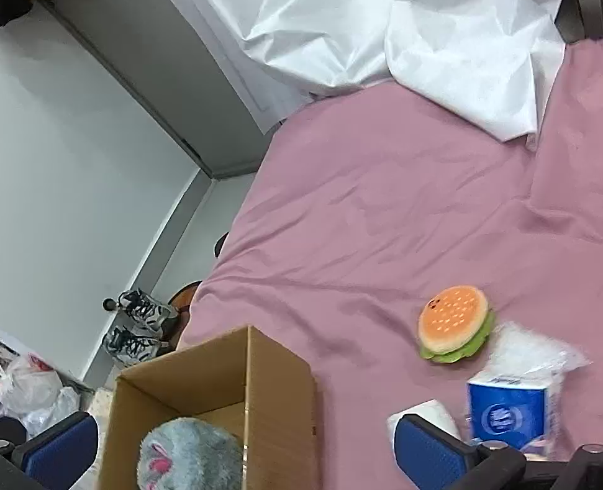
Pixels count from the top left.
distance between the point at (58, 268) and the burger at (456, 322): 1289 mm.
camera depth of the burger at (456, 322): 308 mm.
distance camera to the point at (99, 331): 1365 mm.
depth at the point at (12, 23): 1149 mm.
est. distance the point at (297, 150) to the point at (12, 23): 1196 mm.
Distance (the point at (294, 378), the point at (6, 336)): 1215 mm.
